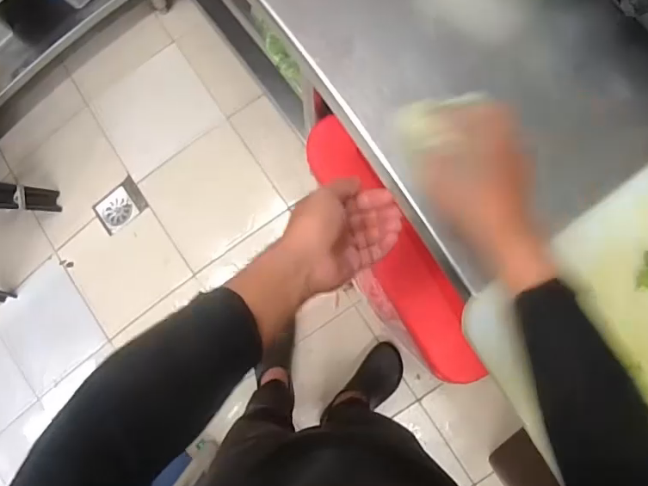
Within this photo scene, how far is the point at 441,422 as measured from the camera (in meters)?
1.323

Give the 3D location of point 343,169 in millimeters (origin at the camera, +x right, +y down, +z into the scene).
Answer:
(30, -116, 831)

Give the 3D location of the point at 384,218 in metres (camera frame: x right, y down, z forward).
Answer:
(0.061, -0.025, 0.537)

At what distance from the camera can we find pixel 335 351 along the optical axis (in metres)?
1.326

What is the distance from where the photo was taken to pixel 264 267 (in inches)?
17.12

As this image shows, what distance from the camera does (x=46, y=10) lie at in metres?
1.186

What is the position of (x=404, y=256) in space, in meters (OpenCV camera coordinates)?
(0.115, 0.019, 0.759)

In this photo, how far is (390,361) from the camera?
1266 millimetres

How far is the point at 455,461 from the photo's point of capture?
132.1 cm

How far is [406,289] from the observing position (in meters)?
0.793

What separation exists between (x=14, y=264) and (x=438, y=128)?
4.416 ft

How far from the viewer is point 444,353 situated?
78.4 cm

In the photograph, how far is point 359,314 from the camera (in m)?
1.338
